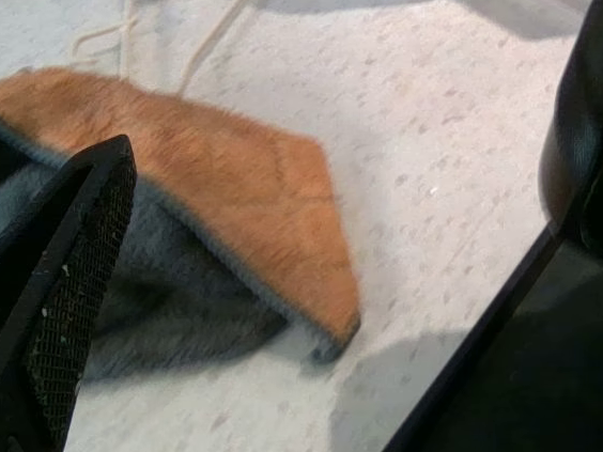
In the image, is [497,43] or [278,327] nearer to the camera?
[278,327]

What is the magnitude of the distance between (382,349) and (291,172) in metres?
0.071

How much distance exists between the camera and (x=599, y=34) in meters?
0.127

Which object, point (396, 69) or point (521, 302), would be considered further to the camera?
point (396, 69)

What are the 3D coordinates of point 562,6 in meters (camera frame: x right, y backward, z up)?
(0.129, -0.330, 0.108)

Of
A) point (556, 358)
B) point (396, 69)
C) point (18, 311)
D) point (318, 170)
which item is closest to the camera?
point (18, 311)

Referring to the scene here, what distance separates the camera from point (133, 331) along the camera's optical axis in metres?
0.237

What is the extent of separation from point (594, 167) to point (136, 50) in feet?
0.858

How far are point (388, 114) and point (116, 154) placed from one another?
7.69 inches

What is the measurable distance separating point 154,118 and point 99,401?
0.314 ft

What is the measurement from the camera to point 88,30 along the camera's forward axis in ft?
1.187

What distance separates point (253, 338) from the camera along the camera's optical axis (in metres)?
0.236

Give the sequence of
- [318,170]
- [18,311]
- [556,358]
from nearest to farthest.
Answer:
[18,311] < [556,358] < [318,170]

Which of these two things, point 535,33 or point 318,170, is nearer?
point 318,170

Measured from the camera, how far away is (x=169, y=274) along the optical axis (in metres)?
0.226

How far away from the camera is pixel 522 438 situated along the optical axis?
0.206 metres

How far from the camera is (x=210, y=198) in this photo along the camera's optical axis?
23.1 centimetres

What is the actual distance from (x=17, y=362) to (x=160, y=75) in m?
0.266

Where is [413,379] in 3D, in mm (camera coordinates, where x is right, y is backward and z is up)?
(36, -224, -49)

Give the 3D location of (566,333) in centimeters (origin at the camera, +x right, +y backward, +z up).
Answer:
(8.6, -22.3, -3.5)

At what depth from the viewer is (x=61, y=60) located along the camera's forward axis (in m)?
0.349

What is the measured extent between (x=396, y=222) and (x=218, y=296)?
0.075 meters

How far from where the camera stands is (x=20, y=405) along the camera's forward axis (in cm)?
8.1
